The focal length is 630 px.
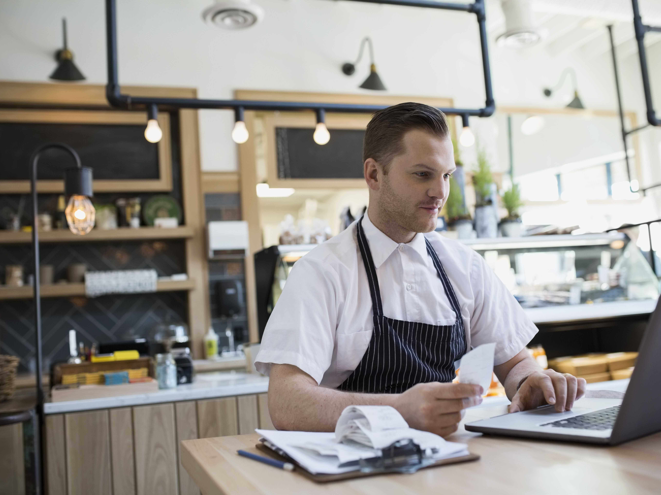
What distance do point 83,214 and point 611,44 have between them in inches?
219

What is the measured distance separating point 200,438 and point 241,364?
3.42 m

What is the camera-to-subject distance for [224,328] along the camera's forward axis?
17.4 ft

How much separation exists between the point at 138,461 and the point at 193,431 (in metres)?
0.24

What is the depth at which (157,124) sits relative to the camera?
3205 millimetres

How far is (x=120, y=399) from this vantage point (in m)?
2.53

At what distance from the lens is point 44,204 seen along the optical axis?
5028mm

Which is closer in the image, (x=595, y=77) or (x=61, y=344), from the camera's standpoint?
(x=61, y=344)

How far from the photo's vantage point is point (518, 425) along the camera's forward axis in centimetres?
112

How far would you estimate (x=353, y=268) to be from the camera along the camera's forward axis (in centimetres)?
154

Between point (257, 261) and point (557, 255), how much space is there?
67.5 inches

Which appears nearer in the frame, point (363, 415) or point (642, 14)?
point (363, 415)

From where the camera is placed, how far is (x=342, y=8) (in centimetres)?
591

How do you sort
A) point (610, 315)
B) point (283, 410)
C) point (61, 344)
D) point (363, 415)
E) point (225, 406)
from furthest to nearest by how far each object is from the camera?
point (61, 344) → point (610, 315) → point (225, 406) → point (283, 410) → point (363, 415)

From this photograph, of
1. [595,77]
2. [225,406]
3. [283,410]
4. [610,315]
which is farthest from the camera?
[595,77]

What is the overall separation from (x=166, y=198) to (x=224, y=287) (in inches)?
34.4

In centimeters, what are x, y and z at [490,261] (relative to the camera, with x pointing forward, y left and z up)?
(353, -89, -8)

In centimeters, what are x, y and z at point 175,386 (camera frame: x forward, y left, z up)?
(278, 68, -61)

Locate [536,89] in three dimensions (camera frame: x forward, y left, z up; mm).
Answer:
(6622, -2163, 1657)

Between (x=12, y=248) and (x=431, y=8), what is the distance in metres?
3.75

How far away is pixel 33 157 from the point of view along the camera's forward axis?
3032 millimetres

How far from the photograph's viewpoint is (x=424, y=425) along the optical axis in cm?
105

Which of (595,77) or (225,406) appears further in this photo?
(595,77)
